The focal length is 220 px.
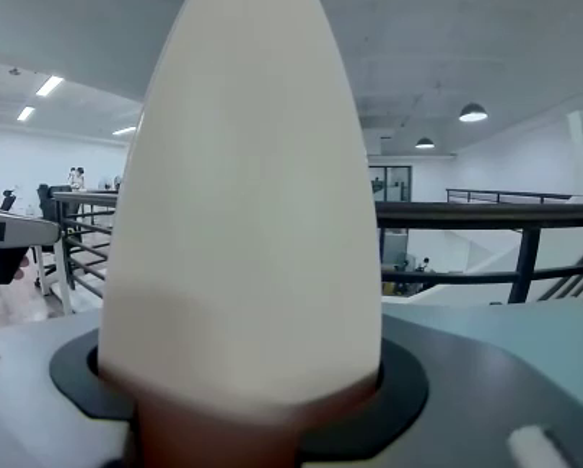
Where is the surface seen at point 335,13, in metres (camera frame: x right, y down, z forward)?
(0.784, -2.826, 2.050)

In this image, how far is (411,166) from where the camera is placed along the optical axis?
5.647 metres

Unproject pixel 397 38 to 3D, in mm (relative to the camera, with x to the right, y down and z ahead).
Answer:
(1756, -2709, 2377)

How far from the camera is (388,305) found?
59.0cm

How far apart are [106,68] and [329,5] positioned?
2.821 metres

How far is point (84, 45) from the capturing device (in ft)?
2.899

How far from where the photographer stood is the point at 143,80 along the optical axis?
1627mm

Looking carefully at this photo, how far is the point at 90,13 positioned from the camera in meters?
0.752

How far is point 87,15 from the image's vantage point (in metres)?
0.738

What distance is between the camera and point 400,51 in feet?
8.639

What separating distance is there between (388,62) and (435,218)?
3819 millimetres

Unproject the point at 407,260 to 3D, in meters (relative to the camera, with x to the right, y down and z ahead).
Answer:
(3.397, 0.839, 6.356)

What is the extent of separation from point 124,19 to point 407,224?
2.873 m

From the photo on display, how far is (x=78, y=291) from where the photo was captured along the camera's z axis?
132.2cm

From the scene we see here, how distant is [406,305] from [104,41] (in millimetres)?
2852

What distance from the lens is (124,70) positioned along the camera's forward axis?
1377 millimetres
